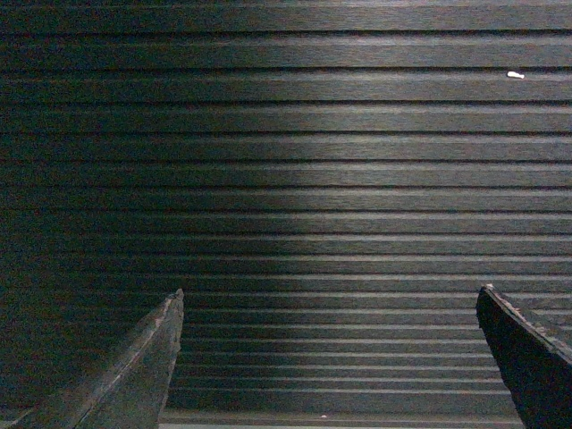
The point at x=141, y=30 or the point at x=434, y=332: which one is farther away from the camera? Answer: point at x=434, y=332
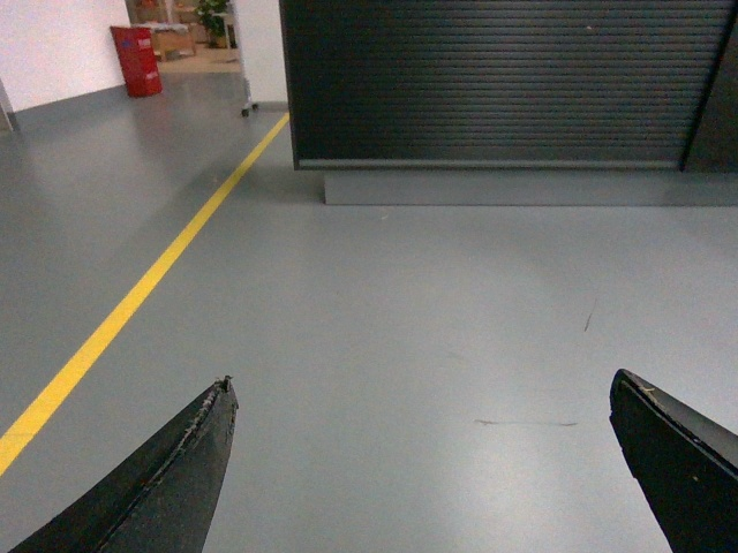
The point at x=416, y=133 or the point at x=654, y=433: which one is farther away from the camera? Answer: point at x=416, y=133
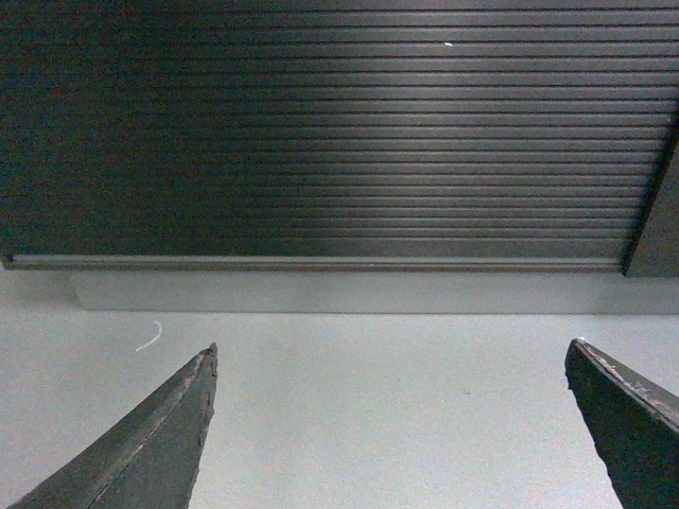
The point at x=85, y=468 or the point at x=645, y=54: which one is farther away from the camera? Answer: point at x=645, y=54
